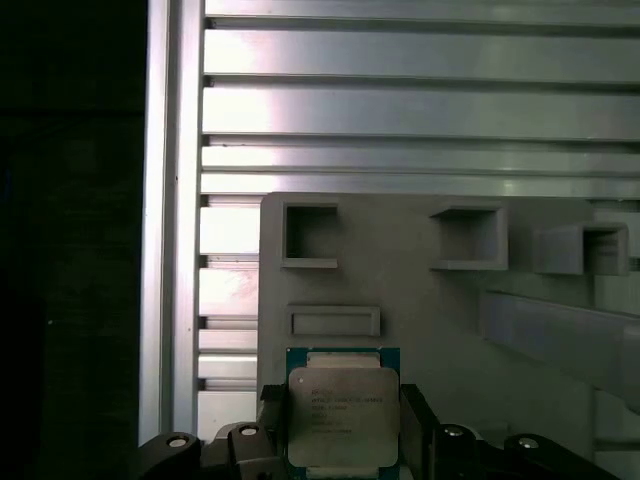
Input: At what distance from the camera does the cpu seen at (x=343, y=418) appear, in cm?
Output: approximately 15.0 cm
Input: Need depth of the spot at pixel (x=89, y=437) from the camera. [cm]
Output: approximately 106.8 cm
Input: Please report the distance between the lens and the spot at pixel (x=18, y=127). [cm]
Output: approximately 109.5 cm
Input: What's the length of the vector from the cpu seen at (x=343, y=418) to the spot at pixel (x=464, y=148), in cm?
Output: approximately 19.5 cm
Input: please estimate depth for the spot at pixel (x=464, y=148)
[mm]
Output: approximately 265 mm
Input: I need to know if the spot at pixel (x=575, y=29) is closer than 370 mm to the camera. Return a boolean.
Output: true
